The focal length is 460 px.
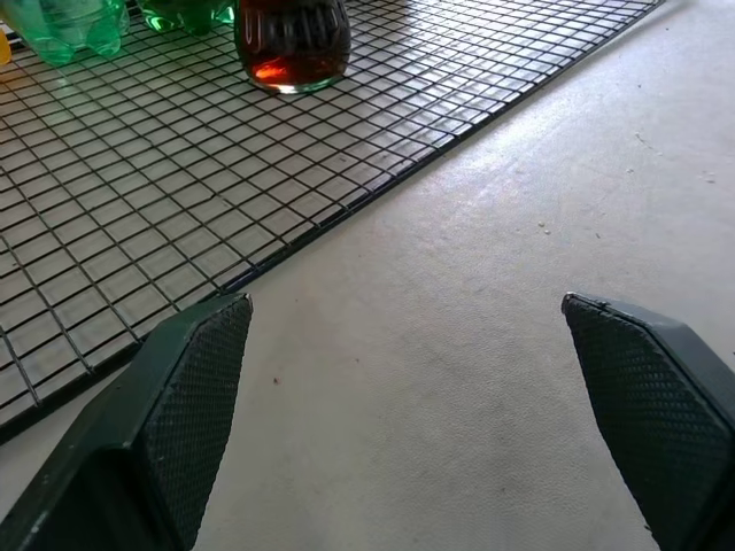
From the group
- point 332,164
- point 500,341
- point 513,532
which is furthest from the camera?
point 332,164

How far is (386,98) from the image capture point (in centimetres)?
20.9

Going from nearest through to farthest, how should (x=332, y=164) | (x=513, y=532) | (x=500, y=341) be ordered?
(x=513, y=532)
(x=500, y=341)
(x=332, y=164)

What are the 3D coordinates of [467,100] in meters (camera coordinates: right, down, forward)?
(0.046, -0.080, 0.205)

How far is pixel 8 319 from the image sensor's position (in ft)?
0.41

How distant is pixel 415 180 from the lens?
17.0 cm

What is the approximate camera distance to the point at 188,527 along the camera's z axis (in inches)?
2.64

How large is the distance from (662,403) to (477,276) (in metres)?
0.07

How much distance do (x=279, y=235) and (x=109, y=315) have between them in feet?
0.18

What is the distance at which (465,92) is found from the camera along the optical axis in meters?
0.21

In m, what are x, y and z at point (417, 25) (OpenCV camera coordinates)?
(0.030, -0.151, 0.271)

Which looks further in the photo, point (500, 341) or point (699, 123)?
point (699, 123)

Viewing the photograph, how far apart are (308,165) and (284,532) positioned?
0.12m

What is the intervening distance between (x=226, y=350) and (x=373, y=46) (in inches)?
8.54

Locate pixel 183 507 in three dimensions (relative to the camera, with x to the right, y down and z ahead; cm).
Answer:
(-2.7, 3.4, 6.5)

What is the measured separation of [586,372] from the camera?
0.09 m

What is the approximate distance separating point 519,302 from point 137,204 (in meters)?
0.13

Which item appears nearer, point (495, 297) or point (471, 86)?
point (495, 297)

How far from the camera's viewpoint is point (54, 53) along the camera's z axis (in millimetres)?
233

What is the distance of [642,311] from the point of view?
81 mm

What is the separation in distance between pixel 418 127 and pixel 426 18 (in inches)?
5.18

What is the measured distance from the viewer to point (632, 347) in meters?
0.08
